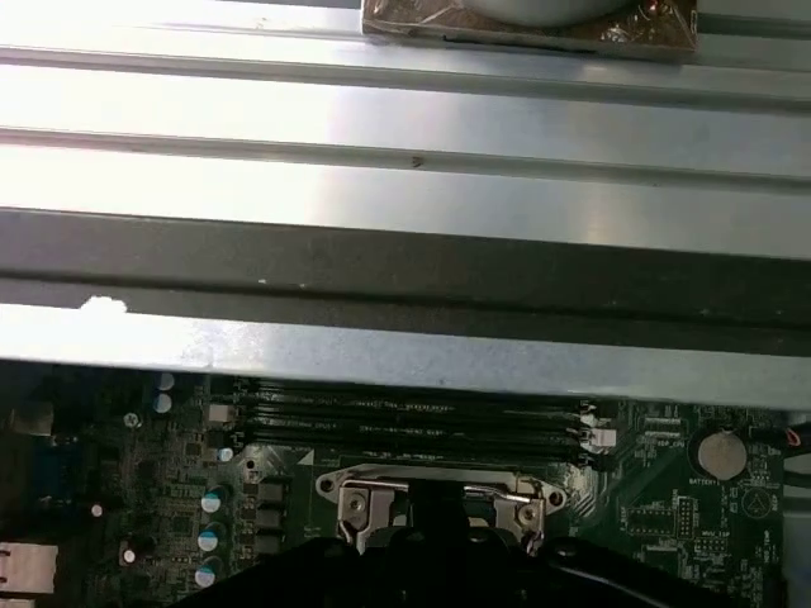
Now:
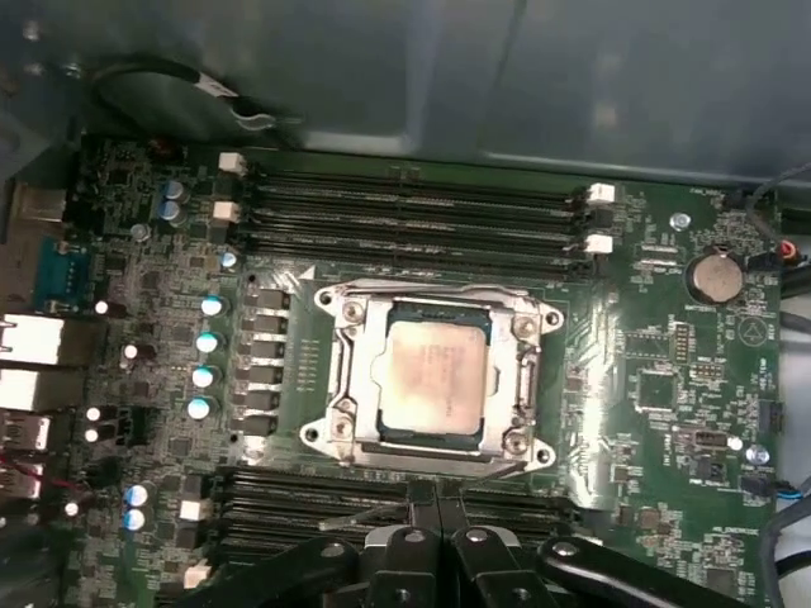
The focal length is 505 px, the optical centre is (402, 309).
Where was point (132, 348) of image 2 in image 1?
[129, 551]
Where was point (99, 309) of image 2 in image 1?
[94, 512]
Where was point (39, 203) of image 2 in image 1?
[28, 418]
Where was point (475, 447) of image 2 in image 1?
out of view
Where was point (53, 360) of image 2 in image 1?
[50, 589]
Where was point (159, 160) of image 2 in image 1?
hidden
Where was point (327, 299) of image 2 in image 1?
[328, 485]
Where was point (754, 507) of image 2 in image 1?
out of view
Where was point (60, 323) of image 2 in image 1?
[54, 550]
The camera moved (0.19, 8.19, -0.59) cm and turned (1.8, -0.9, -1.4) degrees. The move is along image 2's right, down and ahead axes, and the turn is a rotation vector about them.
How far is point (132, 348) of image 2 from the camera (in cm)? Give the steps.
In image 1: (129, 551)
Lens distortion: small
Corrected for the turn = (129, 551) rotated by (-1.8, 0.9, 1.4) degrees = (129, 562)
Parallax in y = 562 − 348 = 214 px
Pixels from centre = 562 − 309 = 253 px
Depth = (focal length × move down − pixels from centre × move ahead) ÷ parallax = (505 × 8.19 − 253 × (-0.59)) ÷ 214 = (4135.95 − (-149.27)) ÷ 214 = 4285.22 ÷ 214 = 20.0 cm
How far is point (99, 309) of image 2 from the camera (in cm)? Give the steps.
In image 1: (94, 512)
Lens distortion: small
Corrected for the turn = (94, 512) rotated by (-1.8, 0.9, 1.4) degrees = (96, 521)
Parallax in y = 521 − 309 = 212 px
Pixels from centre = 521 − 309 = 212 px
Depth = (focal length × move down − pixels from centre × move ahead) ÷ parallax = (505 × 8.19 − 212 × (-0.59)) ÷ 212 = (4135.95 − (-125.08)) ÷ 212 = 4261.03 ÷ 212 = 20.1 cm
